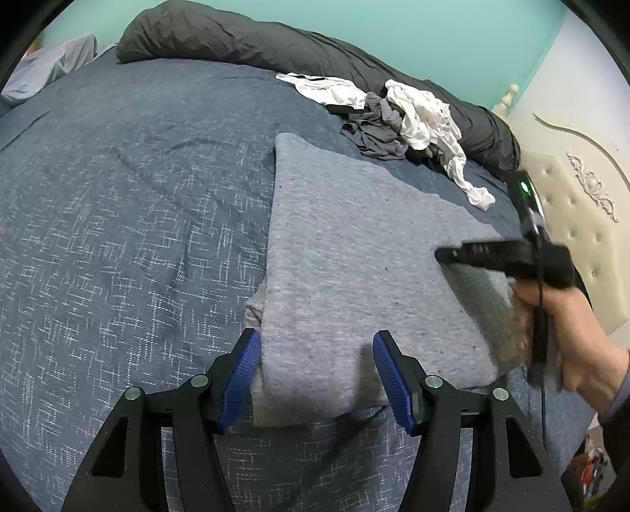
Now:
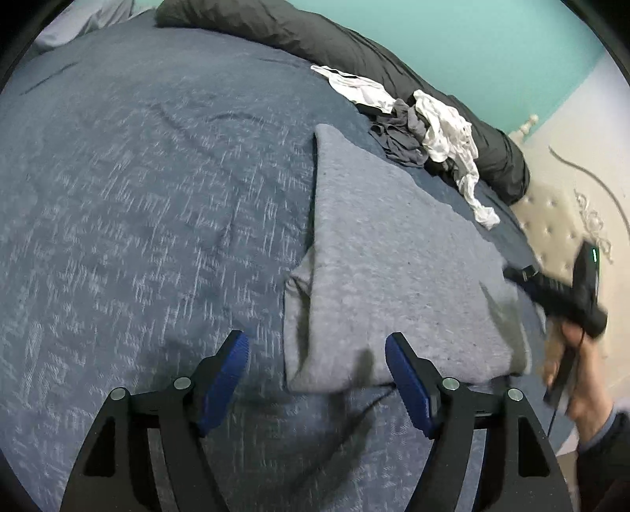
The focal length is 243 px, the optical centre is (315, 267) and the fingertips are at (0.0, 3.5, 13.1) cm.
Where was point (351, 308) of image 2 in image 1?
[307, 334]
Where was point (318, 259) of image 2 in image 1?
[268, 284]
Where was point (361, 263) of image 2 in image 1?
[322, 280]
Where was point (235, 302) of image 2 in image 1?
[195, 338]
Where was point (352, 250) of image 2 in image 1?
[311, 267]
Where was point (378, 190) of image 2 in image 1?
[347, 192]
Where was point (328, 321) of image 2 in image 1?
[281, 352]
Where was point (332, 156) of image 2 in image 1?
[289, 166]
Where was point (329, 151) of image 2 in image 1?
[285, 161]
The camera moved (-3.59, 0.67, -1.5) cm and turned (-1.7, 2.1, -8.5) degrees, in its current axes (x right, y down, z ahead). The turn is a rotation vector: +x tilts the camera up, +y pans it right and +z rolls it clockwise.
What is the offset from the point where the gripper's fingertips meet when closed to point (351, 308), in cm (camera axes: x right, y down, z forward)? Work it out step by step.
Match in image 1: (307, 334)
Lens distortion: small
Without the rotation = (307, 334) rotated by (1.7, -2.1, 8.5) degrees = (289, 324)
Disparity in x = 289 - 351 = -62 px
Pixels from centre = 289 - 315 = -26 px
Depth = (focal length * move right - pixels from centre * move ahead) / disparity = (243 * (-3.59) - (-26) * (-1.5)) / (-62) = (-872.37 - 39) / (-62) = -911.37 / (-62) = 14.7 cm
Right of the camera = (x - centre x) * depth / focal length = (351 - 315) * 14.7 / 243 = 2.2 cm
Down from the camera = (y - centre y) * depth / focal length = (308 - 267) * 14.7 / 243 = 2.5 cm
Offset = (right, down, depth) - fingertips = (2.2, 2.5, 14.7) - (0.0, 3.5, 13.1) = (2.2, -1.0, 1.6) cm
Would the fingertips close on that exact spot? no
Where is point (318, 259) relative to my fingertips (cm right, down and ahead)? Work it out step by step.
Match in image 1: (268, 284)
Lens distortion: small
Without the rotation = (268, 284) rotated by (1.7, -2.1, 8.5) degrees = (257, 269)
Disparity in x = 257 - 318 = -61 px
Pixels from centre = 257 - 315 = -58 px
Depth = (focal length * move right - pixels from centre * move ahead) / disparity = (243 * (-3.59) - (-58) * (-1.5)) / (-61) = (-872.37 - 87) / (-61) = -959.37 / (-61) = 15.7 cm
Right of the camera = (x - centre x) * depth / focal length = (318 - 315) * 15.7 / 243 = 0.2 cm
Down from the camera = (y - centre y) * depth / focal length = (259 - 267) * 15.7 / 243 = -0.5 cm
Offset = (right, down, depth) - fingertips = (0.2, -0.5, 15.7) - (0.0, 3.5, 13.1) = (0.2, -4.0, 2.6) cm
Would the fingertips close on that exact spot? no
